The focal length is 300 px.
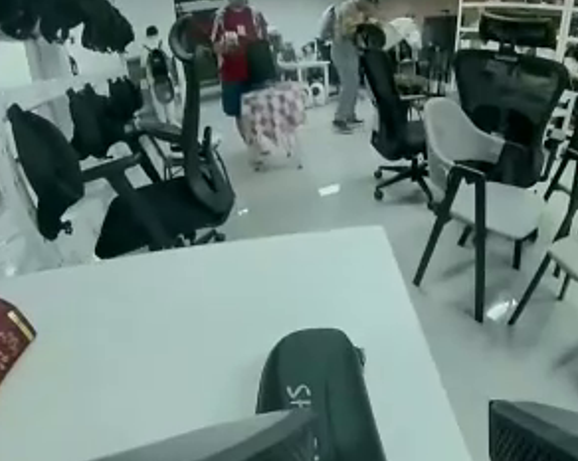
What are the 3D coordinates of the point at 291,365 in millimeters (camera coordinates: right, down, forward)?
(-2, 80, 173)

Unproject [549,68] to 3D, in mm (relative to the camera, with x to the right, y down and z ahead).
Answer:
(962, -706, 821)

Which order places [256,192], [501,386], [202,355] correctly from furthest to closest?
[256,192] → [501,386] → [202,355]

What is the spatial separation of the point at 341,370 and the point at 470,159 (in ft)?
4.222

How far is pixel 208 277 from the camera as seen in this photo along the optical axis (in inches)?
14.05

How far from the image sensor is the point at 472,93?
1.157 m

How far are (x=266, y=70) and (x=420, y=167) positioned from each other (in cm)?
154.3

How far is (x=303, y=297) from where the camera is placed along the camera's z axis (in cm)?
30.1

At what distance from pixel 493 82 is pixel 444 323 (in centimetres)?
110.0

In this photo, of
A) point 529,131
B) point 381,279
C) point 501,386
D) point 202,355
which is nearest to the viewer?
point 202,355

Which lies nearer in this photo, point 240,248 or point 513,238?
point 240,248

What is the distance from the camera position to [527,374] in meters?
0.754

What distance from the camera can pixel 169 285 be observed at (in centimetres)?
35.8

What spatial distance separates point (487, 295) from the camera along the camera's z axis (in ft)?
3.621

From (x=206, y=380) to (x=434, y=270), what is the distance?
1328mm

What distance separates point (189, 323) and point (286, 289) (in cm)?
10.3

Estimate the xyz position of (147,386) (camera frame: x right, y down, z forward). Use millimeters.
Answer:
(-131, 130, 248)

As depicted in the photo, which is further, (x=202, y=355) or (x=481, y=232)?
(x=481, y=232)

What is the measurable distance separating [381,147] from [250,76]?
4.454 feet

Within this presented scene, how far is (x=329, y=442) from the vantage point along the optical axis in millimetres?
126

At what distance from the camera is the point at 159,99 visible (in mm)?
4634

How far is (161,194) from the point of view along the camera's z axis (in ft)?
4.180

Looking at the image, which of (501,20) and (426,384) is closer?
(426,384)
